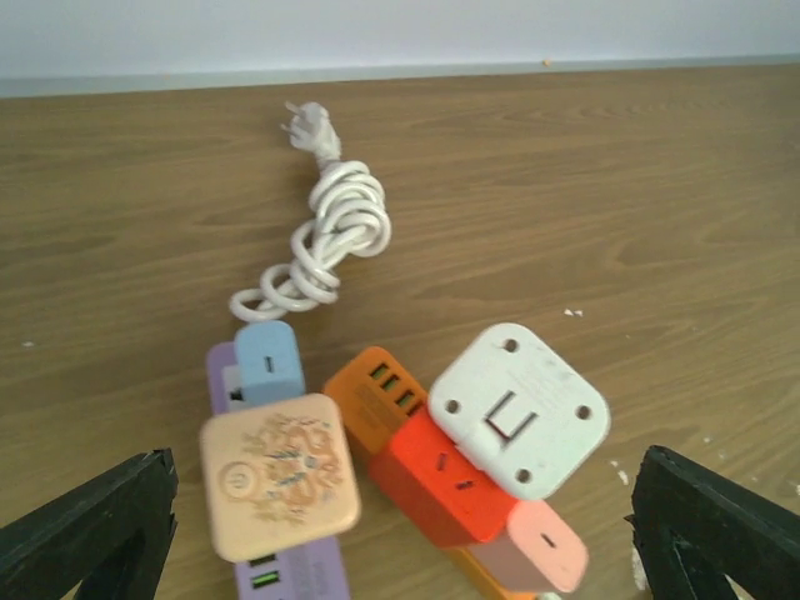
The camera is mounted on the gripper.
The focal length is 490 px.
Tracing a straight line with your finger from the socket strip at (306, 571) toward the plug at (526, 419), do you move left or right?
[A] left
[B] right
B
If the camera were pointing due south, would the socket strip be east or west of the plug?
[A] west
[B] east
B
